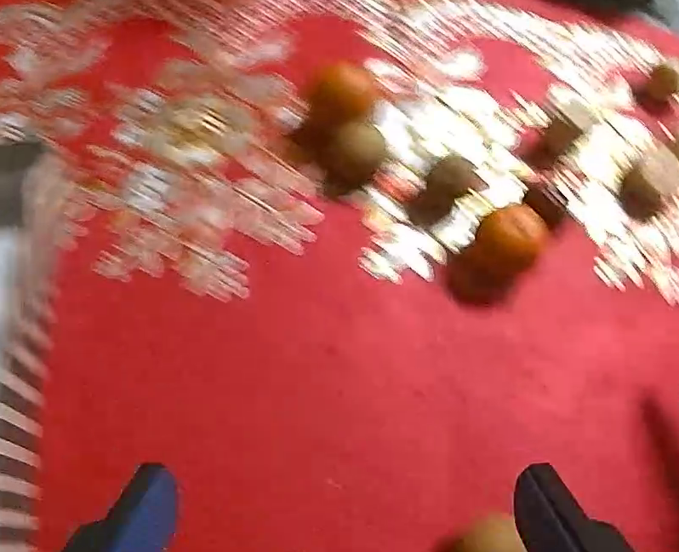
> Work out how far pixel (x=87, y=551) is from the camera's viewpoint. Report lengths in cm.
About 8 centimetres from the camera.
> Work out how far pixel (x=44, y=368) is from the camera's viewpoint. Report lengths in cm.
About 17 centimetres from the camera.
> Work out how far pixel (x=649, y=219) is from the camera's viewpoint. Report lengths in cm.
About 24 centimetres from the camera.
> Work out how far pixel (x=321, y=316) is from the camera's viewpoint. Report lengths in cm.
About 19 centimetres from the camera.
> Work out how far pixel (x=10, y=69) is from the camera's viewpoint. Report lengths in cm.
About 24 centimetres from the camera.
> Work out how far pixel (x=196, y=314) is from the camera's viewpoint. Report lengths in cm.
About 19 centimetres from the camera.
